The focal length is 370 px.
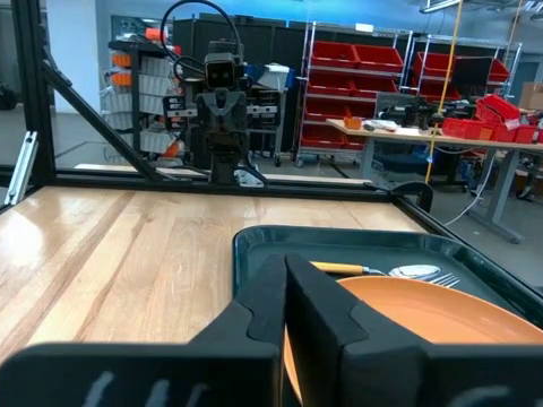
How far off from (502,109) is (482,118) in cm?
14.2

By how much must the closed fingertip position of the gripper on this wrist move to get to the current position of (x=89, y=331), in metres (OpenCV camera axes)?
(-0.176, 0.103, 0.226)

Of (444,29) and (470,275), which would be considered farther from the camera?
(444,29)

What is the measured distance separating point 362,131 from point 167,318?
2559 mm

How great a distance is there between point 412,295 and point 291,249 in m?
0.187

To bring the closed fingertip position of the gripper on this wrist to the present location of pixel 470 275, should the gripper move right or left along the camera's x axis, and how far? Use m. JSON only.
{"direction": "right", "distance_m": 0.269}

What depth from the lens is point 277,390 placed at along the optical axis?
0.040 m

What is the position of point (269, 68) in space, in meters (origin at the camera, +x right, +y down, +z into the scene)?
(-0.030, -1.657, 4.508)

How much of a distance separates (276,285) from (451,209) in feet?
13.646

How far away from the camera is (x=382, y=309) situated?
399mm

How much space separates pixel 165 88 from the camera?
277.7 centimetres

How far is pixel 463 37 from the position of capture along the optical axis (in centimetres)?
525.3

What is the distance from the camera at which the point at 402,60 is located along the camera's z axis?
4.959 metres

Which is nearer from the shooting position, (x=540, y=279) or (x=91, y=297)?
(x=91, y=297)

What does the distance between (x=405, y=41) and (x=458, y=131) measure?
2714mm

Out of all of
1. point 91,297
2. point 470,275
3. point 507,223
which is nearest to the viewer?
point 91,297

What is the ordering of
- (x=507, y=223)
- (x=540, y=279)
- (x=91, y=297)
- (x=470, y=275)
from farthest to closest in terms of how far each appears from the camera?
(x=507, y=223)
(x=540, y=279)
(x=470, y=275)
(x=91, y=297)

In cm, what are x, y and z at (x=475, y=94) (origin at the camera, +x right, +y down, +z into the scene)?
(202.7, -108.8, 378.9)

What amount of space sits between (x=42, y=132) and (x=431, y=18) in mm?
5690

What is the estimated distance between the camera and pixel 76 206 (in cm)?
62.4

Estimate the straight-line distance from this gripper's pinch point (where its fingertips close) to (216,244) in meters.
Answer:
0.443

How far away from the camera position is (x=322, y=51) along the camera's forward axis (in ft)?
15.833

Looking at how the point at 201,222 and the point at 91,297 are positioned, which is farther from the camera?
the point at 201,222

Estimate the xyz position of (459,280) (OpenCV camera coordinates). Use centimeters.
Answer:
(25.1, 10.4, 50.6)

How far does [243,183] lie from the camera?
79.6 cm

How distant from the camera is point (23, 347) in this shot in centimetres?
30.4

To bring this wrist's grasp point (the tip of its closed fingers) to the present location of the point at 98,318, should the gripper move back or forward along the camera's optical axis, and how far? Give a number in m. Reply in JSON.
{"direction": "forward", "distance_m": 0.245}
